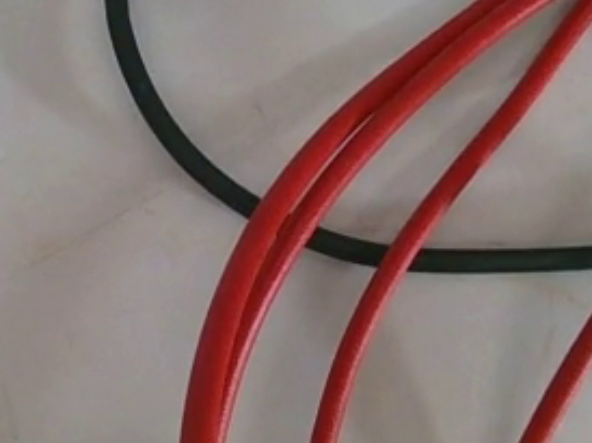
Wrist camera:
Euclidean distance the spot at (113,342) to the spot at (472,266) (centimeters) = 4.9
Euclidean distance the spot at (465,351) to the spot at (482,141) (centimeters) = 2.8
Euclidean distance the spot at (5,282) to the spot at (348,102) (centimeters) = 5.1
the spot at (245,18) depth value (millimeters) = 119
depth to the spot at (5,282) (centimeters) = 11.3
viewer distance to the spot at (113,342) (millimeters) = 112
